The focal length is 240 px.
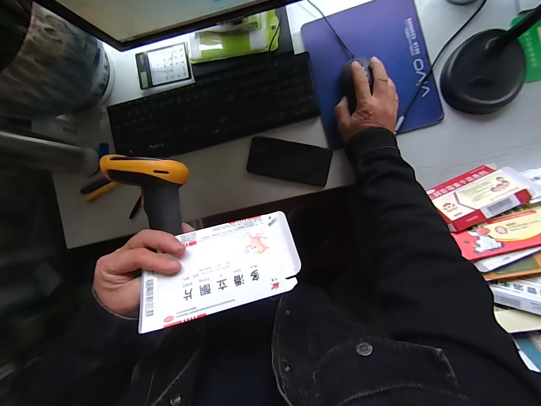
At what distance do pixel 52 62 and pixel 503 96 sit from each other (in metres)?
0.729

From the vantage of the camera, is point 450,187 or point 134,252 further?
point 450,187

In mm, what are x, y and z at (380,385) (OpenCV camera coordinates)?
(84, 140, 184)

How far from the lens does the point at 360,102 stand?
397 mm

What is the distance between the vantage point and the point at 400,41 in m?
0.443

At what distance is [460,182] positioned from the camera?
422 mm

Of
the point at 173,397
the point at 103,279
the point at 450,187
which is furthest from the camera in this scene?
the point at 450,187

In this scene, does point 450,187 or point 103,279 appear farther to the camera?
point 450,187

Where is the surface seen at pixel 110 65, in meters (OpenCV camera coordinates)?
(-0.347, -0.298, 0.518)

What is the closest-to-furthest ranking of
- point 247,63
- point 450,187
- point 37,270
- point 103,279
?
1. point 103,279
2. point 450,187
3. point 247,63
4. point 37,270

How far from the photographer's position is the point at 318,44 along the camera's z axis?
0.467 meters

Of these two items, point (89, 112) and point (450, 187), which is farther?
point (89, 112)

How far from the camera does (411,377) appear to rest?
0.603 feet

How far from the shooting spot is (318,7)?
45.4 centimetres

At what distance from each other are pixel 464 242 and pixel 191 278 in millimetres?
409

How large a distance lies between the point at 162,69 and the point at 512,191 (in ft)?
2.206

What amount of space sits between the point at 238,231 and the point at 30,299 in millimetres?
688

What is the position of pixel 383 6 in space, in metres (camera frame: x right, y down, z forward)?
(0.210, -0.366, 0.445)

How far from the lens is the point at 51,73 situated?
1.206ft

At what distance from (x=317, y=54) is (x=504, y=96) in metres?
0.332

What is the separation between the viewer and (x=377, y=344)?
218 millimetres

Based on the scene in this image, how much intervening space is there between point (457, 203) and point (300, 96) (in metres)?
0.330

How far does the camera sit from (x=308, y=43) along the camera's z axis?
46.8 centimetres
